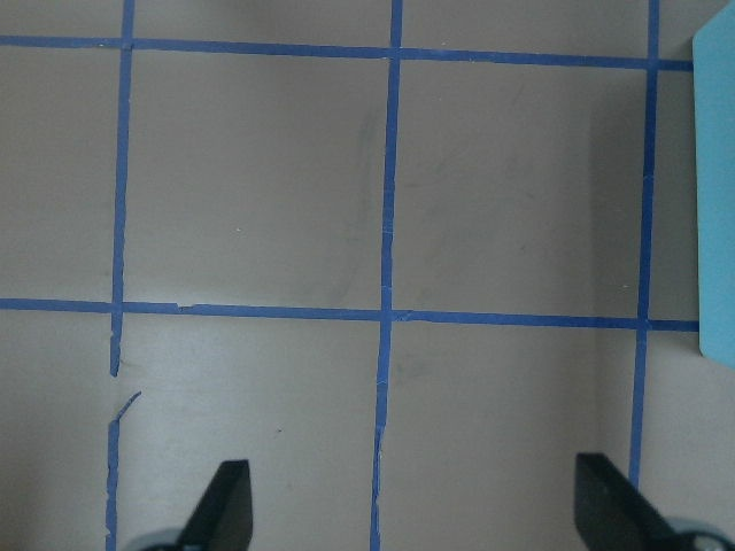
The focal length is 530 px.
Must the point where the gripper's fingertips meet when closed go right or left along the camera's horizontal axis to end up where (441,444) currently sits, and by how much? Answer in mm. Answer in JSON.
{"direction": "right", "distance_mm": 55}

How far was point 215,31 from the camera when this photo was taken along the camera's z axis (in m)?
0.483

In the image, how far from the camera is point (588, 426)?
1.630ft

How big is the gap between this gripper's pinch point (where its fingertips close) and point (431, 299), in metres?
0.337

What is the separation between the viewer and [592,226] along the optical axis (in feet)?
1.613

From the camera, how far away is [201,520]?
114 millimetres

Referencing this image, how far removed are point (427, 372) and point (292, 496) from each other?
0.560 ft

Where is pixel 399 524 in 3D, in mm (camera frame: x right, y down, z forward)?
(27, 232, 498)

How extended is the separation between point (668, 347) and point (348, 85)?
1.253ft

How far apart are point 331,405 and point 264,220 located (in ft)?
0.594

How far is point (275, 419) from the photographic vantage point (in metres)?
0.494

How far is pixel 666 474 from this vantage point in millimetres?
499

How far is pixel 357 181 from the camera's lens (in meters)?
0.488

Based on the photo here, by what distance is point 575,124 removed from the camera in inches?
19.24

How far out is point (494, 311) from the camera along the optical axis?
0.493m

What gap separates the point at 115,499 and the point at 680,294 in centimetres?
55.8

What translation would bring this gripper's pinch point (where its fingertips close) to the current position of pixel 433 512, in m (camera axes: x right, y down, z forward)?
(0.048, 0.163, 0.338)

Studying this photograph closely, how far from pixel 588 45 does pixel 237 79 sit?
32.2cm

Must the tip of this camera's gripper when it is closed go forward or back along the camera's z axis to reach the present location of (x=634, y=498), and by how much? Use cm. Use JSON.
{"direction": "back", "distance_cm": 4.2}

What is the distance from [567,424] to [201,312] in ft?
1.162

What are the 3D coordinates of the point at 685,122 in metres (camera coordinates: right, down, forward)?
(0.290, -0.141, 0.490)

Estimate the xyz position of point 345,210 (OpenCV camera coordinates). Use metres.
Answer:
(-0.023, -0.060, 0.489)
